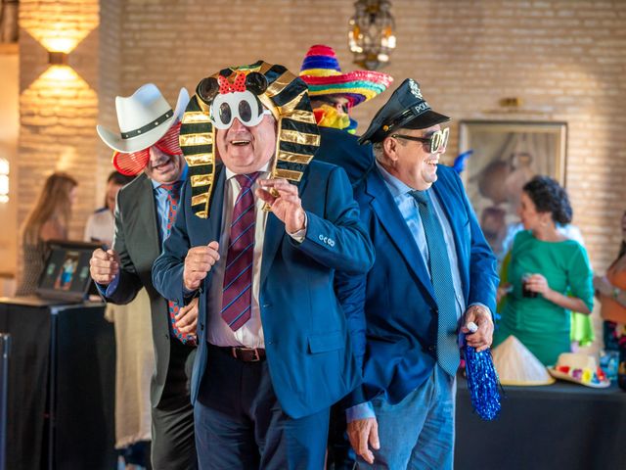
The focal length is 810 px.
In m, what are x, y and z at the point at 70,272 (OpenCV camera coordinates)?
(-1.30, 0.20, 4.36)

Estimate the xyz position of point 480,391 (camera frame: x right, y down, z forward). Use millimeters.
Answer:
(513, 477, 2482)

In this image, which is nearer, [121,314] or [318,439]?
[318,439]

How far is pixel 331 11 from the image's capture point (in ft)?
27.1

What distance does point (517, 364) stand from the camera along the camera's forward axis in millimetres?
3613

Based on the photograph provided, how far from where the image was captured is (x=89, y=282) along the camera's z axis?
4.22m

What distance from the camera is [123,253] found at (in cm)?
296

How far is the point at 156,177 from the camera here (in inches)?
115

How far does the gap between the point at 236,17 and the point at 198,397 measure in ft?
22.2

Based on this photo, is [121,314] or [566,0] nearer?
[121,314]

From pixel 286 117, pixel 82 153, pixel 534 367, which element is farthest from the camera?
pixel 82 153

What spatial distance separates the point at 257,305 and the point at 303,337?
0.15 m

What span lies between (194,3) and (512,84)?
3366mm

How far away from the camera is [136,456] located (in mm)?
4176

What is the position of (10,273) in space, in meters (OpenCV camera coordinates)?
(-3.41, 0.43, 9.13)

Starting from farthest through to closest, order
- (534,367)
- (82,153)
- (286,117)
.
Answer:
(82,153) > (534,367) > (286,117)

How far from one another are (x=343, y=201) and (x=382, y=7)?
4.84 metres

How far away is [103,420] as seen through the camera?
4258mm

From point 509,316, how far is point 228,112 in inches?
114

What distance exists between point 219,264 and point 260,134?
370mm

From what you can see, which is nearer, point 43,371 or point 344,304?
point 344,304

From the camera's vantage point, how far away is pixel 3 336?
3447 mm

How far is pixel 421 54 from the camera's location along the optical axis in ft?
26.8
